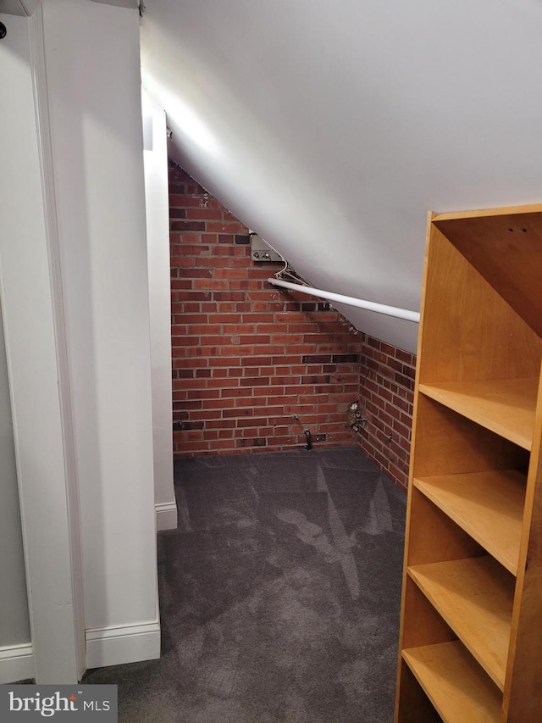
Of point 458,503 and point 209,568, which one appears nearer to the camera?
point 458,503

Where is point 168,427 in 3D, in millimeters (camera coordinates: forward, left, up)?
(2641, 516, -331)

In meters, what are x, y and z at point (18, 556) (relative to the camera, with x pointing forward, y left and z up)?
(1.73, 0.83, -0.64)

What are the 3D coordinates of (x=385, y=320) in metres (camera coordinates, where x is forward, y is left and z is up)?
(2.71, -0.59, 0.21)

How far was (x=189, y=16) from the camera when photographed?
50.4 inches

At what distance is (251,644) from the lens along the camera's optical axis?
1.93 metres

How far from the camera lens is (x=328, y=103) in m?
1.11

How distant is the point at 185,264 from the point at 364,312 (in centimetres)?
122

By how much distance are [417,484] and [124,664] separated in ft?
4.14

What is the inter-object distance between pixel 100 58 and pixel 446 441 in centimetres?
144

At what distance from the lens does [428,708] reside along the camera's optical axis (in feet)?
5.13

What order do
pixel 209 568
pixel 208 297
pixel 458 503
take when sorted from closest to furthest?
pixel 458 503
pixel 209 568
pixel 208 297

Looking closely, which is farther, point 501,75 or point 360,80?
point 360,80

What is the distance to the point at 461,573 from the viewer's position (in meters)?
1.41

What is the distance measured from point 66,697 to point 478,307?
168cm

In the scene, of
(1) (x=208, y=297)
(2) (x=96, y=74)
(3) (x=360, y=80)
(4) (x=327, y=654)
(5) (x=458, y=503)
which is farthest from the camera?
(1) (x=208, y=297)

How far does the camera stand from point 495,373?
4.51ft

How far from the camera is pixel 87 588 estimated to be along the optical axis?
184cm

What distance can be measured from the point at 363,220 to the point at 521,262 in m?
0.55

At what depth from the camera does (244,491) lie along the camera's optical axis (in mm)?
3148

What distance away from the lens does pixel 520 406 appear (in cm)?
117

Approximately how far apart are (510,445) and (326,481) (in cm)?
196

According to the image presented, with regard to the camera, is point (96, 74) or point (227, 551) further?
point (227, 551)
